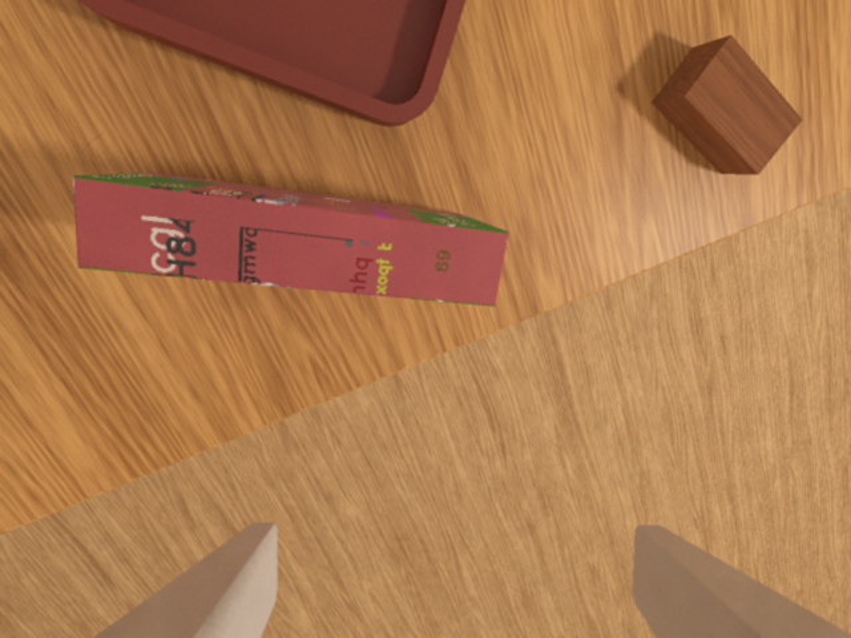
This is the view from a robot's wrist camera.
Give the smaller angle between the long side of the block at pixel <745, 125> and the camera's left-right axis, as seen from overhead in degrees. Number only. 36
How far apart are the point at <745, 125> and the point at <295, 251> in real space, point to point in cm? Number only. 26.2
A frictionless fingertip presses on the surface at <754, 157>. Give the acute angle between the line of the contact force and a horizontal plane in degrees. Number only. 89
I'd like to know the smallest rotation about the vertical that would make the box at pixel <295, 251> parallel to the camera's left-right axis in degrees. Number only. 8
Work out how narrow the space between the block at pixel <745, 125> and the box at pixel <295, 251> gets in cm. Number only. 13.4
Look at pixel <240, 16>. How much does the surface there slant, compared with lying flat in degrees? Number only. 0
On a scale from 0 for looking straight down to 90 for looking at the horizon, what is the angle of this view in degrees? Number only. 20
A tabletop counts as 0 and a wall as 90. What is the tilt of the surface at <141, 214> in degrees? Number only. 0
